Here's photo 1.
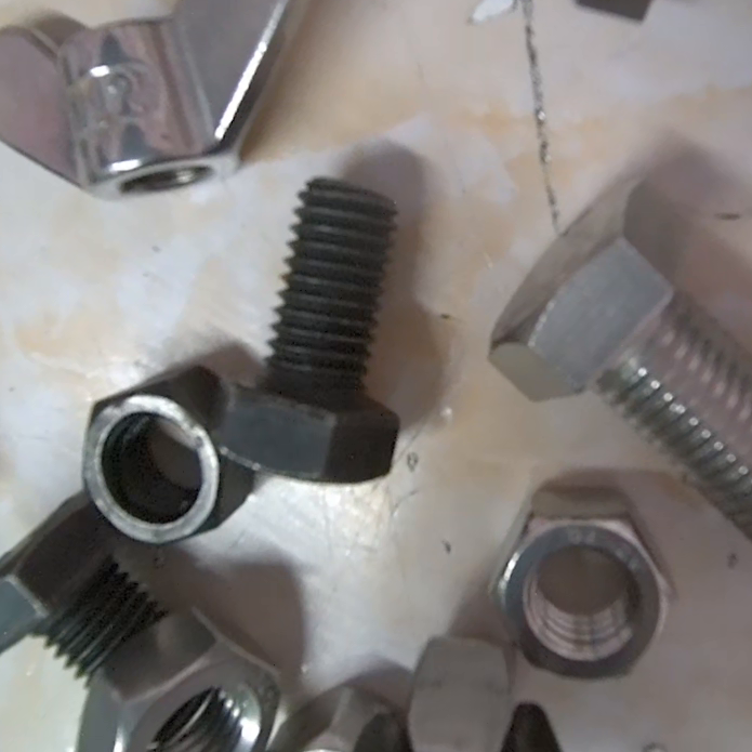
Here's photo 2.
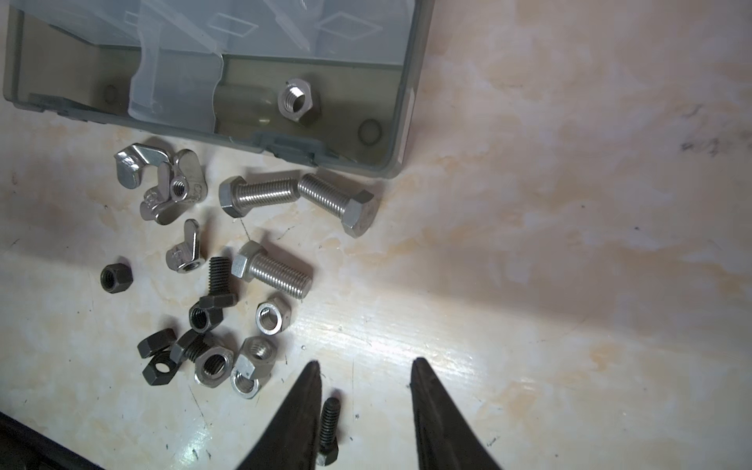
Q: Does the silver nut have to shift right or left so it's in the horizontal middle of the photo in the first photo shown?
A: Left
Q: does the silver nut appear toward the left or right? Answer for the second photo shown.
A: Left
